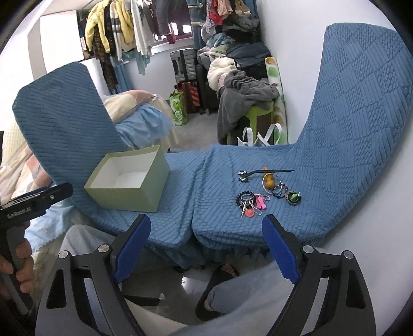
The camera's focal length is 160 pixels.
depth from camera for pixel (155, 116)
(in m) 0.85
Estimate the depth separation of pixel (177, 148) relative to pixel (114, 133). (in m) 0.84
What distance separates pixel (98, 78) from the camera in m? 1.79
